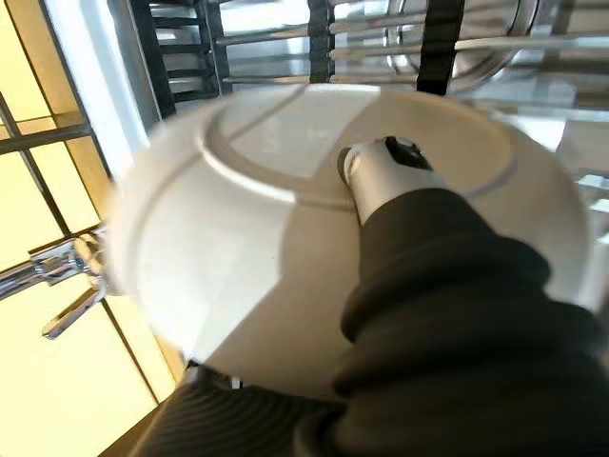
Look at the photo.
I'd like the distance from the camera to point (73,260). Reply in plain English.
The camera depth at point (73,260) is 29.4 cm.

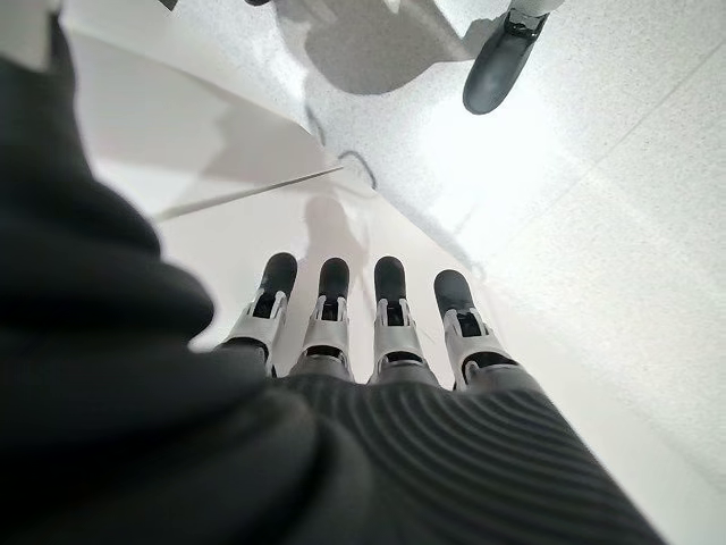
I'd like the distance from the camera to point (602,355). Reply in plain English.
The camera depth at point (602,355) is 60.6 cm.

